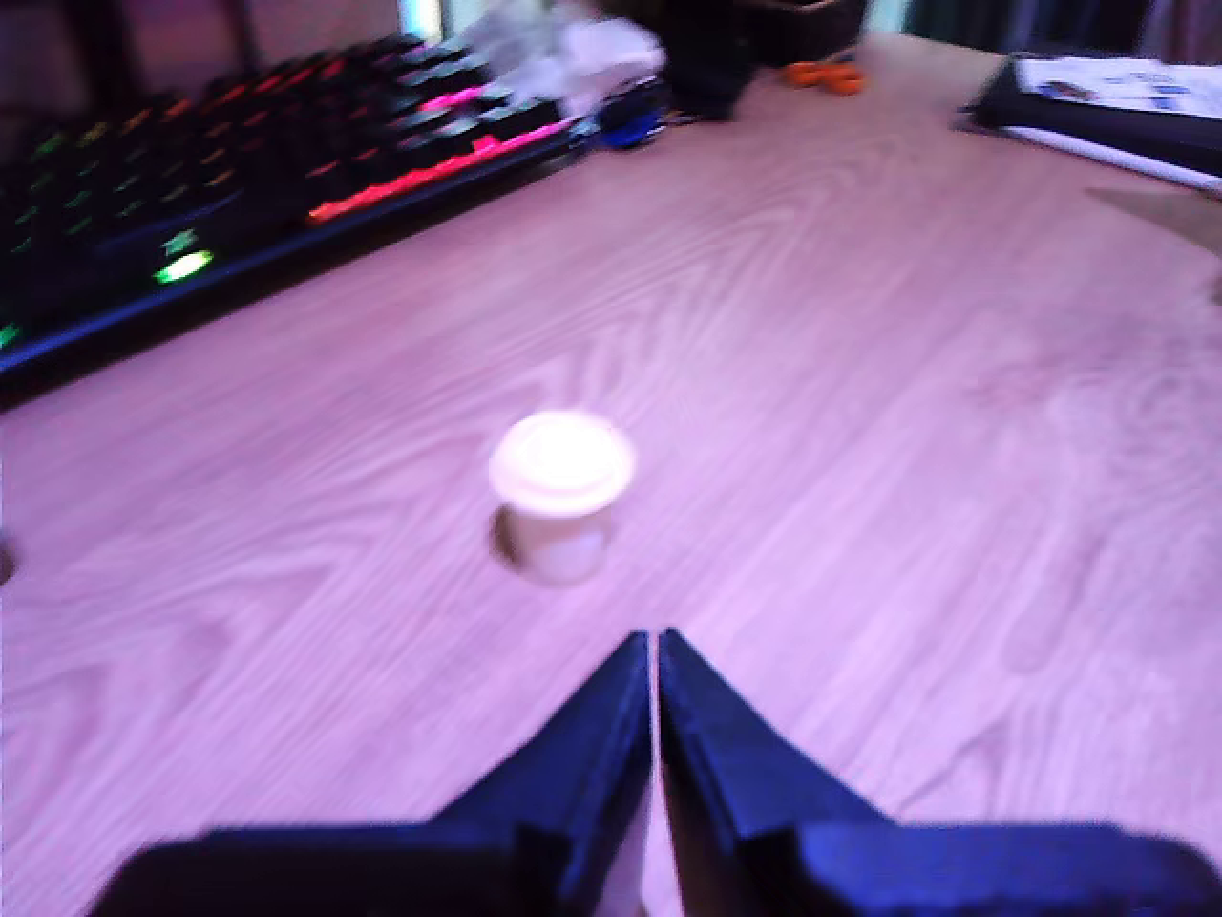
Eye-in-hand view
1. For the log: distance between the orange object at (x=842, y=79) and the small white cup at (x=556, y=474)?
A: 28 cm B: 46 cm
B
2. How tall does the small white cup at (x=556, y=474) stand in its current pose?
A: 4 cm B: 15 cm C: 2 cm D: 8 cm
A
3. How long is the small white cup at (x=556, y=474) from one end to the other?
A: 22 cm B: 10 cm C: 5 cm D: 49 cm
C
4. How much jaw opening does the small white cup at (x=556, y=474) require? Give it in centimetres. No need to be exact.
3 cm
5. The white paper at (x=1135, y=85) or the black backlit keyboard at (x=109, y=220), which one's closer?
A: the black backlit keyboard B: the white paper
A
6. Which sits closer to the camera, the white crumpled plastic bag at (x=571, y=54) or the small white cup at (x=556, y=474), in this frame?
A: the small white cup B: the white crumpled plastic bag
A
